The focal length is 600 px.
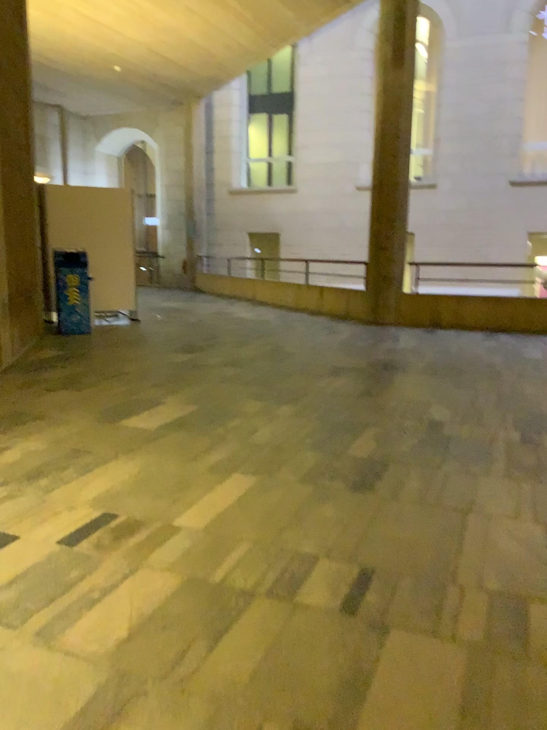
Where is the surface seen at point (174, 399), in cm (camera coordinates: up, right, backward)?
(-30, -70, -426)

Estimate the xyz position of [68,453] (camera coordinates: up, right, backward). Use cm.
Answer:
(-50, -107, -316)

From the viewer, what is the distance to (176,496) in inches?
103

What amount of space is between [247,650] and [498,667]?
0.66 meters

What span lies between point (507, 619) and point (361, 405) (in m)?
2.39

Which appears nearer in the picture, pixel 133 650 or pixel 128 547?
pixel 133 650

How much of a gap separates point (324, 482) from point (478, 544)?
782mm

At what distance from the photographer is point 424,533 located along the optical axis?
2309mm

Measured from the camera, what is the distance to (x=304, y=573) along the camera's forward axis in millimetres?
2027

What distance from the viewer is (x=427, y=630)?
5.67 ft

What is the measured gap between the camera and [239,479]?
9.23 ft

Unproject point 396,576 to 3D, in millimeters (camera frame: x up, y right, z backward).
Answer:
(-729, 412, -2012)

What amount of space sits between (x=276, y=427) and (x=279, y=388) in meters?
1.00

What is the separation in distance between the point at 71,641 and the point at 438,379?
3.81m

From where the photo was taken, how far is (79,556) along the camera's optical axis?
83.0 inches

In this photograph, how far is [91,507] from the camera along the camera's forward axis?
8.19 ft

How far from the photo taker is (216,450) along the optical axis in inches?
126

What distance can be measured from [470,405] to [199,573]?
2.70 meters

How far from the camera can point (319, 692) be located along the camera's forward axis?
1.48 meters
